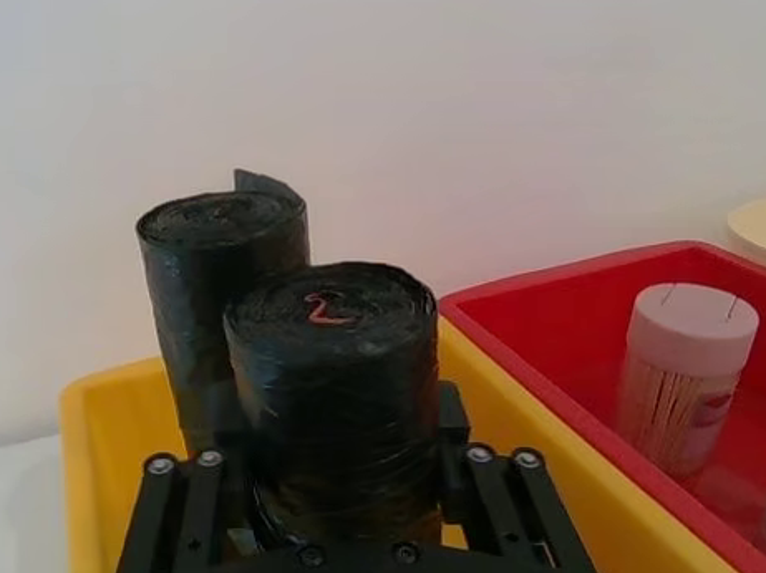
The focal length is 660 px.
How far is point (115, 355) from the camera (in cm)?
36.6
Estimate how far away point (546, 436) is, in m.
0.264
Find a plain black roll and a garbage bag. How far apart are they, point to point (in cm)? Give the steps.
Plain black roll: at (216, 272), depth ~ 18.3 cm
Garbage bag: at (334, 370), depth ~ 13.8 cm
Offset across the image ~ 4.2 cm
Depth offset = 18.3 - 13.8 = 4.5 cm
Total distance = sqrt(offset across the image**2 + depth offset**2) = sqrt(4.2**2 + 4.5**2) = 6.2 cm
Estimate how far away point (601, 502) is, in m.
0.239
